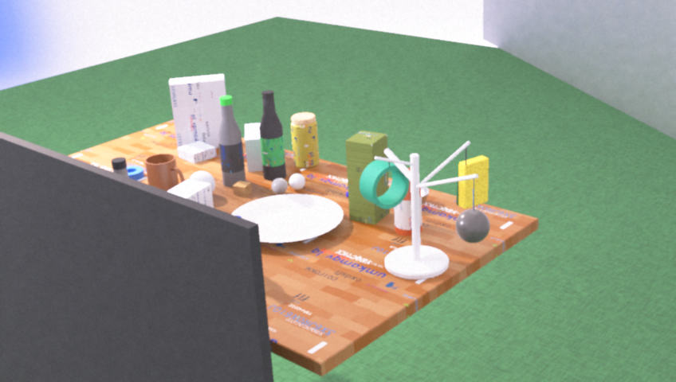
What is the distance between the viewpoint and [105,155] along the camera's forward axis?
8.369ft

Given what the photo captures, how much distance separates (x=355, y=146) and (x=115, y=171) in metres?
0.52

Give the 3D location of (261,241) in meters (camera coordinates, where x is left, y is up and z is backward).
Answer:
(0.165, -0.109, -1.923)

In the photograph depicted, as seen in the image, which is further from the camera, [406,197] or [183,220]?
[406,197]

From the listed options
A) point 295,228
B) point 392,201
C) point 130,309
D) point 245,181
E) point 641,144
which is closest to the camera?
point 130,309

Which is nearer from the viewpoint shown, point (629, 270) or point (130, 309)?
point (130, 309)

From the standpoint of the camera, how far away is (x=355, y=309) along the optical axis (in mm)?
1681

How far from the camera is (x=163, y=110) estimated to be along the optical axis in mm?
5805

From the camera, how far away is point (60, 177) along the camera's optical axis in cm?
163.8

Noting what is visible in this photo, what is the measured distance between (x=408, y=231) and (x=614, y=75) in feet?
12.33

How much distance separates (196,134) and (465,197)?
967mm

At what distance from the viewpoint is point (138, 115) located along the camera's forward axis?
225.25 inches

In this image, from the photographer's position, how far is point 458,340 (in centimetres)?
310.5

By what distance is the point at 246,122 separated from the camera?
5.48 m

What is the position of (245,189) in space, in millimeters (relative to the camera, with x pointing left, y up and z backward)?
(229, 3, -2214)

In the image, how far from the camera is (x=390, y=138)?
5.06 metres

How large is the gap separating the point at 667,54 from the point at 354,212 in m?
3.33

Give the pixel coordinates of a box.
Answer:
(356, 162)
